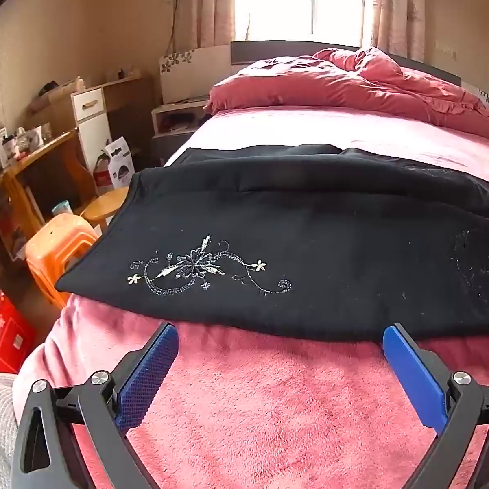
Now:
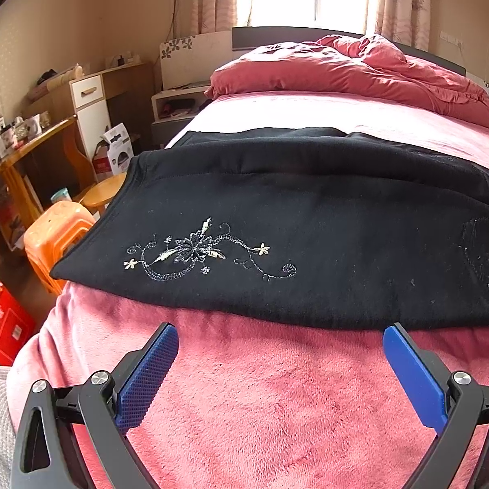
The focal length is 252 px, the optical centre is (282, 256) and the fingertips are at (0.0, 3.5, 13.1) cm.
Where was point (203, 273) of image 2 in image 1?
[203, 289]
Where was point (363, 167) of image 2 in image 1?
[357, 184]
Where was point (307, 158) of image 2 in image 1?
[302, 176]
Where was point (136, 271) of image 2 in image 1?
[139, 285]
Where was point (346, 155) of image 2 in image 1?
[341, 172]
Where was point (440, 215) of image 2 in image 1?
[432, 228]
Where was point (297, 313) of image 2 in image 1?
[291, 325]
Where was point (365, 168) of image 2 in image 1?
[359, 184]
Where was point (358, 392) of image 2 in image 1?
[350, 400]
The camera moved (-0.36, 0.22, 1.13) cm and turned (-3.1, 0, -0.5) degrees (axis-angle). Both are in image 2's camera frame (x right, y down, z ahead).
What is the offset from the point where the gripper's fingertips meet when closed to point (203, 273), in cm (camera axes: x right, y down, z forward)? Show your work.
Match in image 1: (203, 289)
Lens distortion: small
Corrected for the turn = (203, 289) rotated by (3.1, 0, 0.5) degrees = (203, 275)
Shift in y = 275 − 273 = 2 px, too small to triangulate
Depth by eye ≈ 19.6 cm
Right of the camera ≈ -6.4 cm
Down from the camera ≈ 1.4 cm
From the fingertips = (right, down, depth) − fingertips = (-6.4, 1.4, 19.6) − (0.0, 3.5, 13.1) = (-6.4, -2.1, 6.5) cm
Would closing now pinch that exact spot? no
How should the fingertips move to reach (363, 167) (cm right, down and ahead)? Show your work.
Match in image 1: (357, 184)
Lens distortion: too large to triangulate
Depth by eye ≈ 29.1 cm
Right of the camera ≈ 10.2 cm
Down from the camera ≈ -11.1 cm
From the fingertips = (right, down, depth) − fingertips = (10.2, -11.1, 29.1) − (0.0, 3.5, 13.1) = (10.2, -14.6, 16.0) cm
Would closing now pinch that exact spot? no
